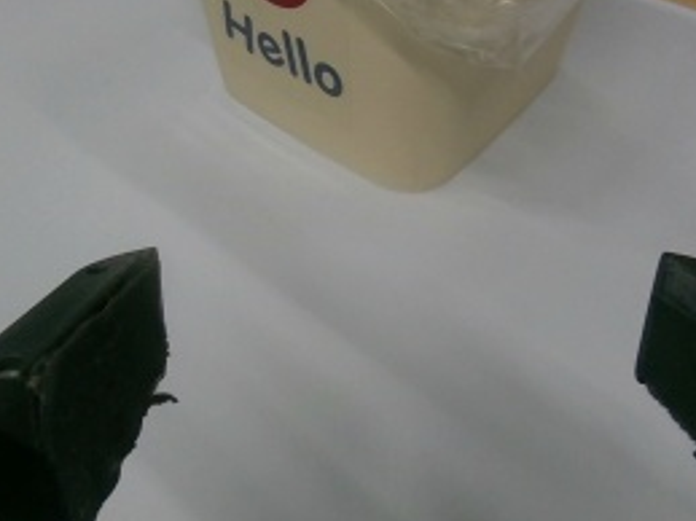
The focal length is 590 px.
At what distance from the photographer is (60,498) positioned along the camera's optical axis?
0.066 meters

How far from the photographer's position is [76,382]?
0.226ft

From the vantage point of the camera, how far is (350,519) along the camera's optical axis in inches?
7.18

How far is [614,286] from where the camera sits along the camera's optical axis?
0.764 feet

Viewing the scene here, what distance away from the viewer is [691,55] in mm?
321

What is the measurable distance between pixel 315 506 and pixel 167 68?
0.793 feet

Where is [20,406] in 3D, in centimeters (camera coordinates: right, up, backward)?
(-3.5, -1.6, -6.2)

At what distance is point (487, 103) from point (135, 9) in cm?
23.1

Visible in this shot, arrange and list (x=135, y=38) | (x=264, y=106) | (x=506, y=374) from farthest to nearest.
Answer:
(x=135, y=38)
(x=264, y=106)
(x=506, y=374)

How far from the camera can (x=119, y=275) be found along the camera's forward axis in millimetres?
82

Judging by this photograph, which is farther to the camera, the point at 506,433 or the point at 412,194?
the point at 412,194

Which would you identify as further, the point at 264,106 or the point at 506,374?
the point at 264,106

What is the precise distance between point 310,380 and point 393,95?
0.360 ft

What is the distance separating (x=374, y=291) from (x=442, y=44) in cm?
9.5

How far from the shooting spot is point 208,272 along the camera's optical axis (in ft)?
0.779

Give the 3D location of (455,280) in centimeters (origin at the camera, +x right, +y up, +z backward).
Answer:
(4.3, -0.8, -23.5)

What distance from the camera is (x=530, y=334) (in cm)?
22.0

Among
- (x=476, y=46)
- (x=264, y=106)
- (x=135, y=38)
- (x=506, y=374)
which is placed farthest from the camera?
(x=135, y=38)

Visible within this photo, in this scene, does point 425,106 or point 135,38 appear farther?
point 135,38

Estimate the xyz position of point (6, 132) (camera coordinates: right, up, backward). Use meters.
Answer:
(-0.170, 0.063, -0.286)

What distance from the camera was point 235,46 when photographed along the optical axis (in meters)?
0.265

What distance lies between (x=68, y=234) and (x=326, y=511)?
15.9cm

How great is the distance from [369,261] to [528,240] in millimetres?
68
